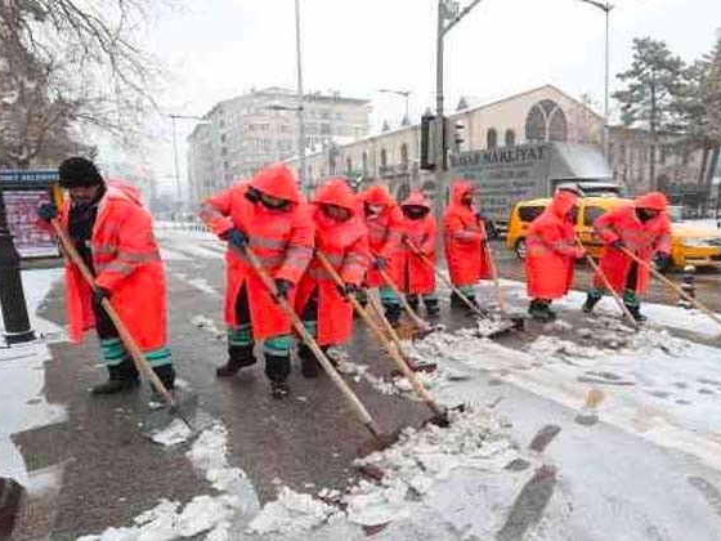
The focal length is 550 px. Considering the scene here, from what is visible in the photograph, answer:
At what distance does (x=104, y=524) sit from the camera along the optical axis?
105 inches

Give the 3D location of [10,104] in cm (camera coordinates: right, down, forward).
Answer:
(-1042, -493, 1637)

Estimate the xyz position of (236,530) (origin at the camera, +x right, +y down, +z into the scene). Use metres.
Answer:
(-0.59, 1.24, 2.62)

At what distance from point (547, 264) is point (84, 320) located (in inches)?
194

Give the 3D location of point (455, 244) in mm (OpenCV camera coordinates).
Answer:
(1189, -332, 6914)

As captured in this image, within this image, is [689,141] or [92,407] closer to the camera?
[92,407]

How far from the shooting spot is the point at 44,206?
13.3ft

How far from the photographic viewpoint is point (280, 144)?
7656cm

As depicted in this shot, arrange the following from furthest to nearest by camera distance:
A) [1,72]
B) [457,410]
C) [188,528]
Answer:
[1,72] > [457,410] > [188,528]

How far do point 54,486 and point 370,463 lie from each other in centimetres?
175

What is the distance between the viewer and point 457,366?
4.94 meters

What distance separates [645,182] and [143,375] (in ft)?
154

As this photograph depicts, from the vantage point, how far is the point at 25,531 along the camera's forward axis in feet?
8.64

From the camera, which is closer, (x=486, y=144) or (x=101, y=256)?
(x=101, y=256)

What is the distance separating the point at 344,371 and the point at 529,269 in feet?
9.77

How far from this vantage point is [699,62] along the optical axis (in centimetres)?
3497

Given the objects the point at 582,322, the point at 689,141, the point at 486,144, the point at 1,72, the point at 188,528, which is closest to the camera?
the point at 188,528

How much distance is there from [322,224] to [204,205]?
975mm

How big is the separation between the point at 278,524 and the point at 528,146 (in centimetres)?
1606

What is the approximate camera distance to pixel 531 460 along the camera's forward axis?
318cm

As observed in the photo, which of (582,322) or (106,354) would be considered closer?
(106,354)

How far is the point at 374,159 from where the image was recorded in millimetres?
54843

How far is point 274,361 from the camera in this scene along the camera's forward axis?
429 centimetres
